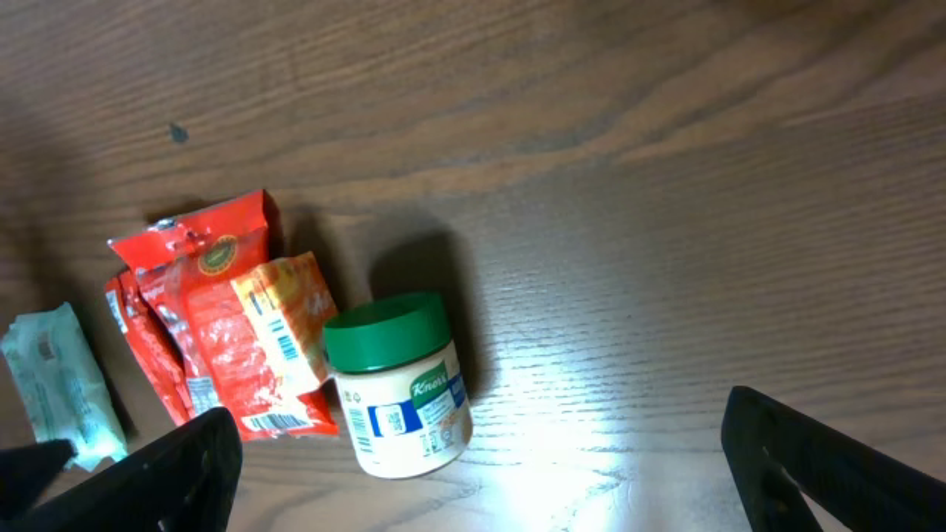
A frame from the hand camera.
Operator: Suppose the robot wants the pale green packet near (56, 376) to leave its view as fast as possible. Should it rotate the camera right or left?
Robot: Right.
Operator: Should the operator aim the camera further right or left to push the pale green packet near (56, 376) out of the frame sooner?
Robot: Right.
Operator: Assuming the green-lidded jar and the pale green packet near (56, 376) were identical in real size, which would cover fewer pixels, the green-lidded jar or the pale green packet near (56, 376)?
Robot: The pale green packet.
